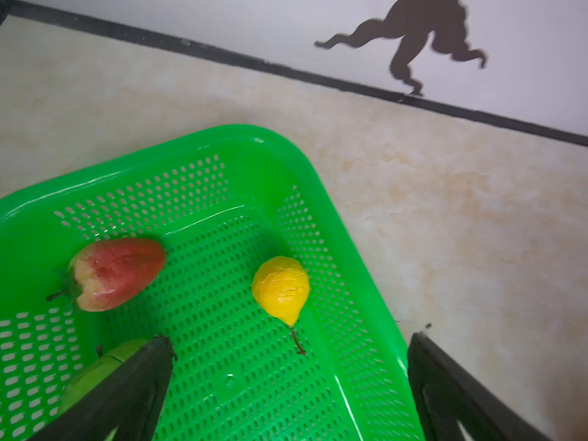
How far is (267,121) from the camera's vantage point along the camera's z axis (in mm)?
329

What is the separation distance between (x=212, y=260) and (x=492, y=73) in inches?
18.69

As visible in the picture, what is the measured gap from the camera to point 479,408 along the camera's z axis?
6.4 cm

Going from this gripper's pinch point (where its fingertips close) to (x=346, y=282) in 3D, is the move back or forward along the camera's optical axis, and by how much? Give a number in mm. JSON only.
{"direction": "forward", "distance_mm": 103}

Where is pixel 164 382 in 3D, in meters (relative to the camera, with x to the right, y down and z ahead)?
(-0.048, 0.056, 0.092)

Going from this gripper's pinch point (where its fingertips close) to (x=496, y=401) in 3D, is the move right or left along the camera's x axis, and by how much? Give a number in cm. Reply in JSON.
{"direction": "right", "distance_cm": 5.6}

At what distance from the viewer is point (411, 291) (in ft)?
0.98

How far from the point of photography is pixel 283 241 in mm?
278

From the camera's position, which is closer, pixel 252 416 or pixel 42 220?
pixel 42 220

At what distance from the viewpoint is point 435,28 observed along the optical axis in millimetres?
325

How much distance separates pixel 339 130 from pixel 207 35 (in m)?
0.23

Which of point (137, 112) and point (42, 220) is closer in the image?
point (42, 220)

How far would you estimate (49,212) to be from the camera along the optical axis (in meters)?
0.18

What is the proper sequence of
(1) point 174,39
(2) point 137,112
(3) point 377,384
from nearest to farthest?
(3) point 377,384
(2) point 137,112
(1) point 174,39

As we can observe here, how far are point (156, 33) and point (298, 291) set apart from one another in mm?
397

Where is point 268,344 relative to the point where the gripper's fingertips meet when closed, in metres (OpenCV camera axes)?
(-0.023, 0.070, 0.159)

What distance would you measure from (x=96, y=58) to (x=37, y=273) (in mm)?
275

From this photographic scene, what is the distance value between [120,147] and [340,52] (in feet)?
1.07

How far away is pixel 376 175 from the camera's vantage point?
0.34m

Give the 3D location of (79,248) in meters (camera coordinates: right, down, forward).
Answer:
(-0.192, 0.024, 0.215)

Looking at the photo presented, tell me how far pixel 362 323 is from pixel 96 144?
13.38 inches

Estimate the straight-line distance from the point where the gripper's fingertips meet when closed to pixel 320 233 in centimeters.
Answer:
12.3

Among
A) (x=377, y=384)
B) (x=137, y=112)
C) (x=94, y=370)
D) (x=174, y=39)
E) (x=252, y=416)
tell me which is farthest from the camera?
(x=174, y=39)

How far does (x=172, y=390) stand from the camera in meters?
0.23

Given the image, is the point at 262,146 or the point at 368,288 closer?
the point at 368,288

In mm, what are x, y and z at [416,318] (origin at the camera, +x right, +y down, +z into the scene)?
(140, 104, 292)

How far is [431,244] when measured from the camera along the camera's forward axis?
321 millimetres
